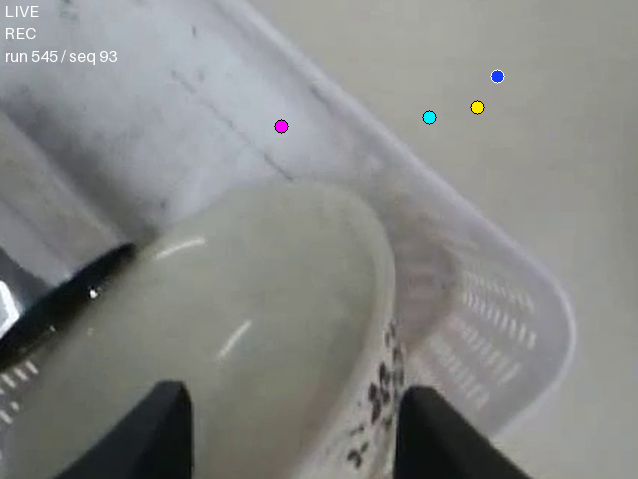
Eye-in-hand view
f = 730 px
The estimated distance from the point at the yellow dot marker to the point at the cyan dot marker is 1.6 cm.
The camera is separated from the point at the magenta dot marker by 25.3 cm.
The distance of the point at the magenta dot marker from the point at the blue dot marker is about 7.4 cm.
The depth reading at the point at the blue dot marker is 24.8 cm.
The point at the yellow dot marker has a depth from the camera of 24.9 cm.
